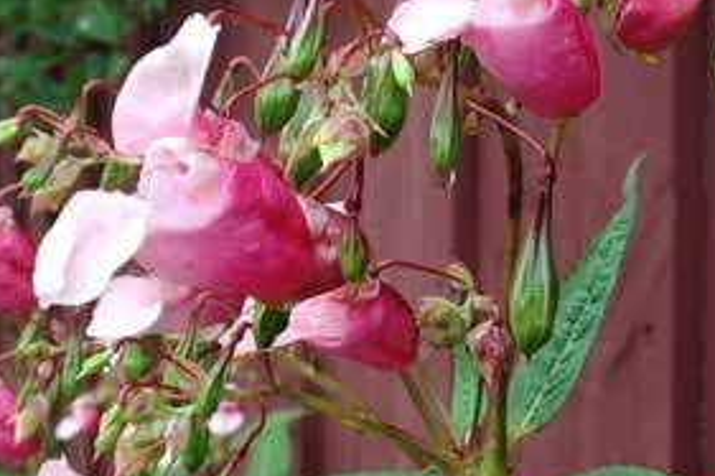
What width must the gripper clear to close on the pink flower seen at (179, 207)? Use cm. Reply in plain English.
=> The pink flower seen at (179, 207) is approximately 3.1cm in width.
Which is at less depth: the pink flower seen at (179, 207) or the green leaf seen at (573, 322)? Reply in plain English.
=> Weighing the pink flower seen at (179, 207) against the green leaf seen at (573, 322) for camera distance, the nearer is the pink flower.
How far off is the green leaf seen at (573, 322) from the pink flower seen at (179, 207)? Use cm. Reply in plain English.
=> The distance from the pink flower seen at (179, 207) to the green leaf seen at (573, 322) is 10.4cm.
